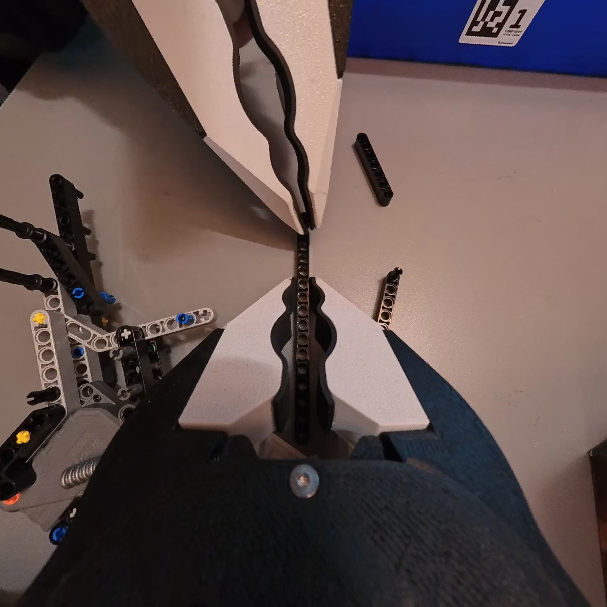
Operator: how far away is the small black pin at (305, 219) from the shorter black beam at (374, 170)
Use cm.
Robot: about 6.3 cm
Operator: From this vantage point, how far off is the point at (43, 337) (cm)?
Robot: about 11.0 cm
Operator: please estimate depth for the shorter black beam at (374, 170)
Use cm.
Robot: about 16.8 cm
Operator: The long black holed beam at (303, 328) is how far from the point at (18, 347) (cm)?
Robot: about 16.3 cm
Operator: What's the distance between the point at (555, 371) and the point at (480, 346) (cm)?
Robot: about 4.1 cm
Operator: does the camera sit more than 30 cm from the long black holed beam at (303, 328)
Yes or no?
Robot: no
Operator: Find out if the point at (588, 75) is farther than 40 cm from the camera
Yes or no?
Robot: no
